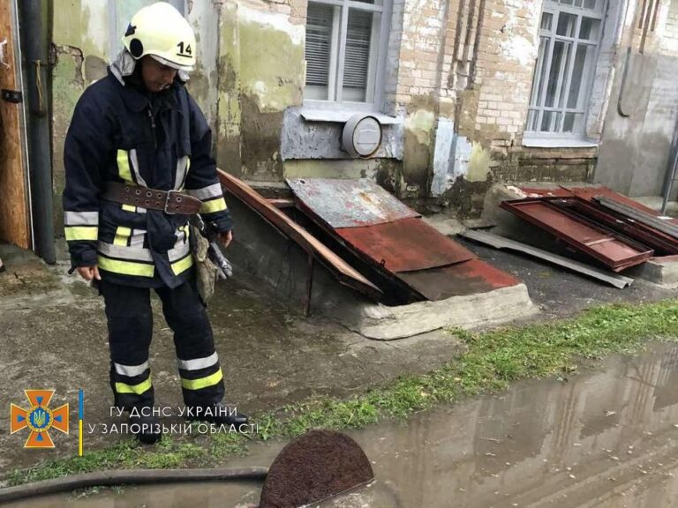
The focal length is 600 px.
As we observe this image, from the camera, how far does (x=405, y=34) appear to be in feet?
20.6

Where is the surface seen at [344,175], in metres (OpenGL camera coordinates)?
(0.06, 0.82, -6.28)

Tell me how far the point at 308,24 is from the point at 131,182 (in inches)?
160

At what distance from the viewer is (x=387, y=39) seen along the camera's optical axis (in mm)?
6422

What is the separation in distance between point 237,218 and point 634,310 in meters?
3.53

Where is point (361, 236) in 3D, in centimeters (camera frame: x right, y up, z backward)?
(18, 14, -488)

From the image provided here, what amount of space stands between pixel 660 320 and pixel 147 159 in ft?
14.4

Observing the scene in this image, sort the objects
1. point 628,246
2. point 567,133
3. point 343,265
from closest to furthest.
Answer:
1. point 343,265
2. point 628,246
3. point 567,133

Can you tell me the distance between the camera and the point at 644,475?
115 inches

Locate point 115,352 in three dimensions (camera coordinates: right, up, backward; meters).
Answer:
(-1.01, -0.44, -2.69)

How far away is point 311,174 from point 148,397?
11.9 feet

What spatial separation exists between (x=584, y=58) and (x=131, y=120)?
7.72 m

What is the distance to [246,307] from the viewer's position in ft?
15.1

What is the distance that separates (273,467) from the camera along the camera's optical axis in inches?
97.3

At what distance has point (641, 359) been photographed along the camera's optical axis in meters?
4.32

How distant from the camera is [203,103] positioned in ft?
17.7

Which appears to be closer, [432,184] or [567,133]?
[432,184]

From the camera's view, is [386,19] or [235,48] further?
[386,19]

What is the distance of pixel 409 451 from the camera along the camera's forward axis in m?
2.96

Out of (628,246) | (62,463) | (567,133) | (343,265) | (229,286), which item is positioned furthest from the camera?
(567,133)

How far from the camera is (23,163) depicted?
4.59 meters

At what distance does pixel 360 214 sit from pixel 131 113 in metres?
2.95
